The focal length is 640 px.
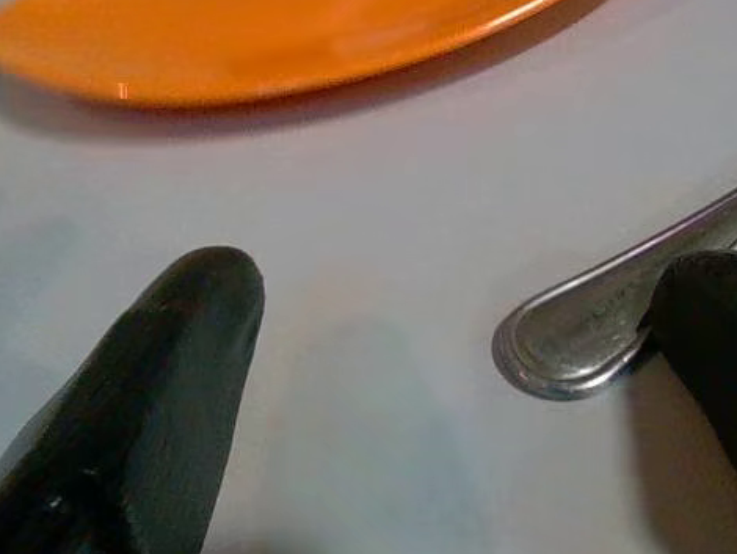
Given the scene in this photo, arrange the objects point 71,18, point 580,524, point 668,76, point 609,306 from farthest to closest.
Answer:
1. point 71,18
2. point 668,76
3. point 609,306
4. point 580,524

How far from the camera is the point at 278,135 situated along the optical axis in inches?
6.39

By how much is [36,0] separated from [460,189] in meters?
0.192

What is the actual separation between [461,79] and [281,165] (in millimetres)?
52

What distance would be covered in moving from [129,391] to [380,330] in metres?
0.054

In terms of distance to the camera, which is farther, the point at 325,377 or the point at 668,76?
the point at 668,76

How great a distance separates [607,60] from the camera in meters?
0.155

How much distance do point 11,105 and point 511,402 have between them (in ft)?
0.613

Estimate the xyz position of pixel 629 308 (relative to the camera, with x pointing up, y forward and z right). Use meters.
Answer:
(-0.005, 0.105, 0.044)

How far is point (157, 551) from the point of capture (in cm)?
6.9

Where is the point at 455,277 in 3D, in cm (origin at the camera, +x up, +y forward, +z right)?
(0.0, 11.8, 1.6)

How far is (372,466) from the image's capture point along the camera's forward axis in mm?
99

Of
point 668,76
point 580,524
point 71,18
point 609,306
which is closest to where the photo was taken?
point 580,524

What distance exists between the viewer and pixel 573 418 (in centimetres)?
9.6

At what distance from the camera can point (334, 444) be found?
10.2 cm

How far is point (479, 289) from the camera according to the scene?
11.5cm

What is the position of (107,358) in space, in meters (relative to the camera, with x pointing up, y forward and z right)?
(-0.009, 0.073, -0.029)

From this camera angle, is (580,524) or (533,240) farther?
(533,240)

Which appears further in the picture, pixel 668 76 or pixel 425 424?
pixel 668 76

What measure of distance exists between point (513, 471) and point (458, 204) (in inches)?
2.24

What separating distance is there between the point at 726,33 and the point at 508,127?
6.6 cm

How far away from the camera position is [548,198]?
126mm

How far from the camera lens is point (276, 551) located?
0.094m
